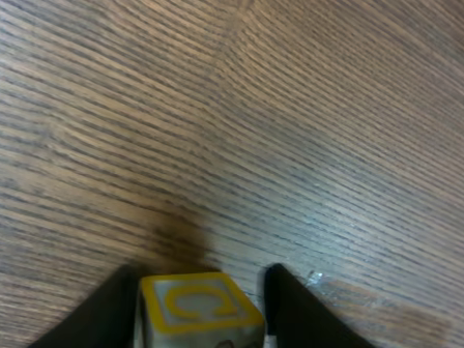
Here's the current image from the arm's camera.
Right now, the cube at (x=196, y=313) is 1.2 cm from the gripper tips.
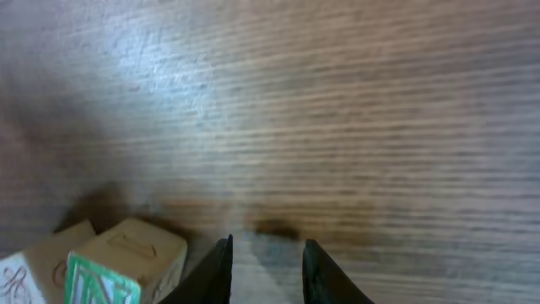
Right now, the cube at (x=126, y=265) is 4.8 cm from the gripper tips.
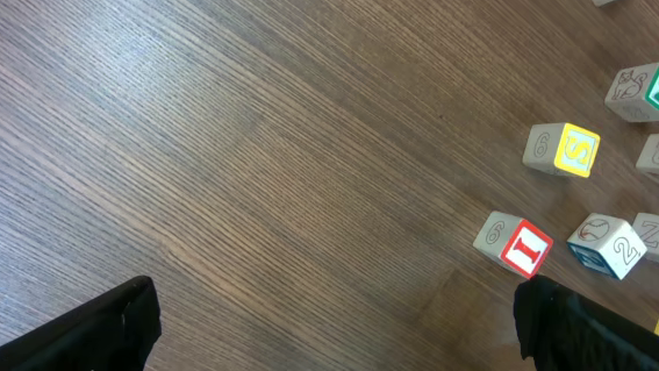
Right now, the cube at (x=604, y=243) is 23.8 cm from the gripper tips.
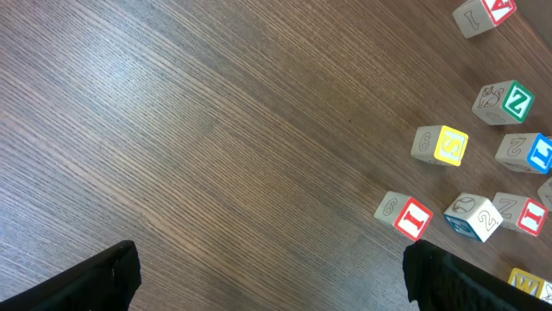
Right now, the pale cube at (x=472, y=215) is 23.9 cm from the gripper tips.
